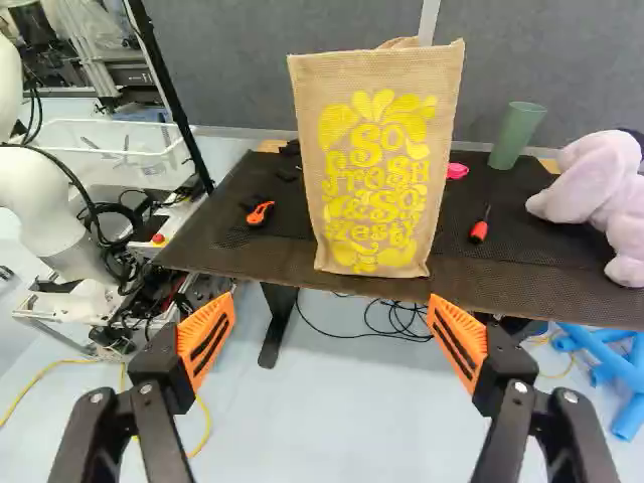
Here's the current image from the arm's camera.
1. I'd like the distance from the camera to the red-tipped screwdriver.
51.8 cm
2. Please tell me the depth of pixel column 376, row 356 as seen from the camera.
96.5 cm
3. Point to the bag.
column 377, row 190
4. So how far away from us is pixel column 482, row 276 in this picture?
46.3 cm
